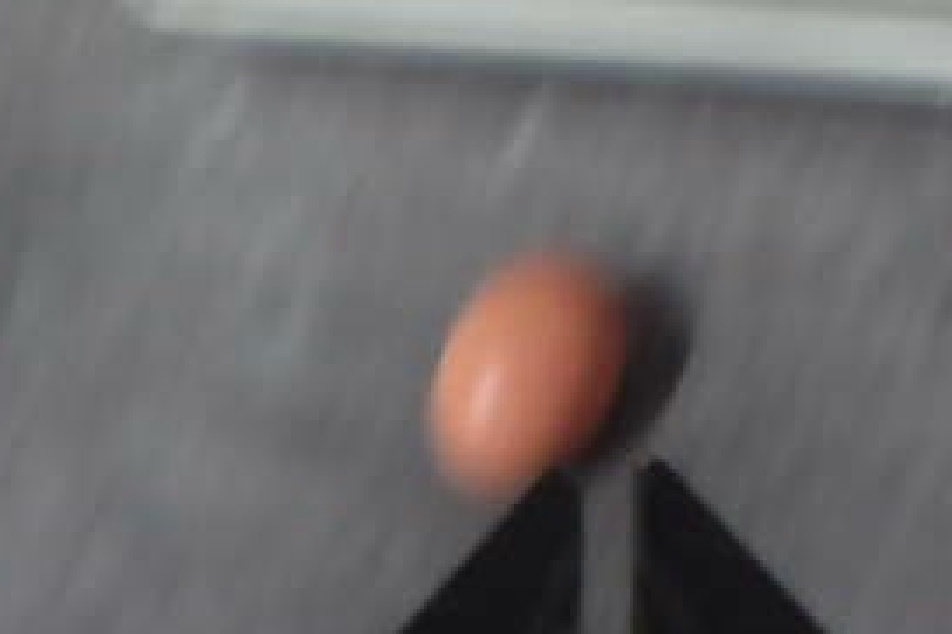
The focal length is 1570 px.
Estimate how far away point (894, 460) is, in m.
0.349
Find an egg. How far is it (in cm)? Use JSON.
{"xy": [526, 376], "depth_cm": 36.0}
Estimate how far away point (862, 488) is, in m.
0.348
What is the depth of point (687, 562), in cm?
10.2
